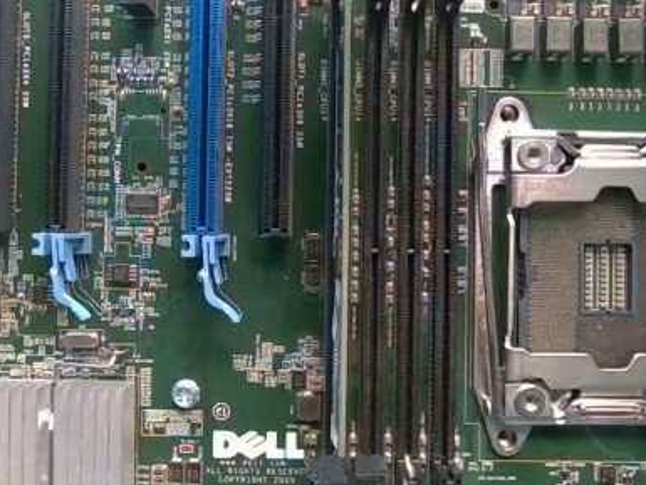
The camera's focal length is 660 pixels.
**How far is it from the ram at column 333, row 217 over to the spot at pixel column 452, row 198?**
35 millimetres or so.

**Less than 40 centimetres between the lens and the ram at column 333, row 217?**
Yes.

